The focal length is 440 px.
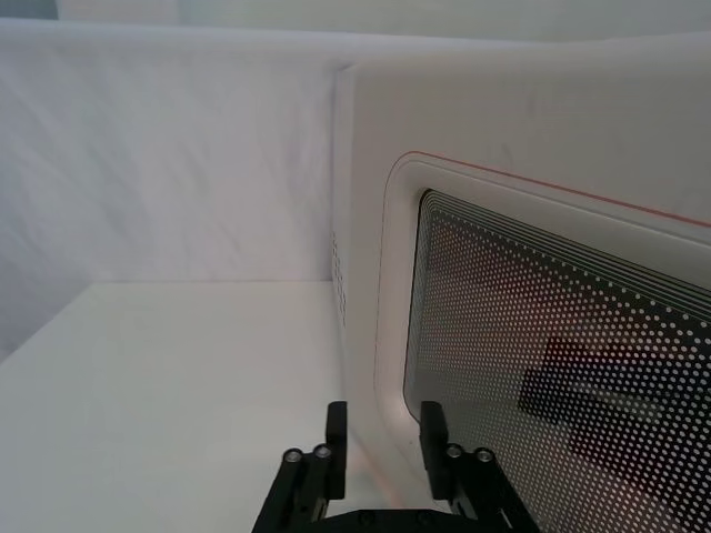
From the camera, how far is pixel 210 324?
0.451 m

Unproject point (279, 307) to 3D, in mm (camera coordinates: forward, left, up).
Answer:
(496, 90, -45)

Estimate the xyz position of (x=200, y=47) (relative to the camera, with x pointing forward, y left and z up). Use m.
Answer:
(0.457, 0.166, 0.230)

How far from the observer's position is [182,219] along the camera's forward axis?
1.725ft

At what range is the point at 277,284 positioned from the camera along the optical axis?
55.5cm

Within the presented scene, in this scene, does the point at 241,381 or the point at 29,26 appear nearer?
the point at 241,381

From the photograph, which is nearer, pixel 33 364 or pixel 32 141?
pixel 33 364

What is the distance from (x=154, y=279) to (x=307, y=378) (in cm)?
28.8

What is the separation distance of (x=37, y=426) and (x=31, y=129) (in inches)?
12.99

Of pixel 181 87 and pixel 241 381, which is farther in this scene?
pixel 181 87

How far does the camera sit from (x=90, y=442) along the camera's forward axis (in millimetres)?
292

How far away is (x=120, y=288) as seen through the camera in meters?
0.528

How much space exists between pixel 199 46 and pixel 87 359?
0.328 m

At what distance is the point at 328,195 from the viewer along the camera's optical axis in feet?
1.769

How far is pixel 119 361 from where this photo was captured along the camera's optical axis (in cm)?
38.4

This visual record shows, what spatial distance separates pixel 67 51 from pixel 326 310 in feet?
1.233

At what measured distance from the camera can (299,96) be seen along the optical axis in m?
0.488

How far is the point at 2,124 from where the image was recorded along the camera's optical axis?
1.512 feet

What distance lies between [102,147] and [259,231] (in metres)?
0.193

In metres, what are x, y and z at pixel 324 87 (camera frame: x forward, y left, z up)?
(0.488, 0.039, 0.200)

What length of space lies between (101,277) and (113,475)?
33.9cm
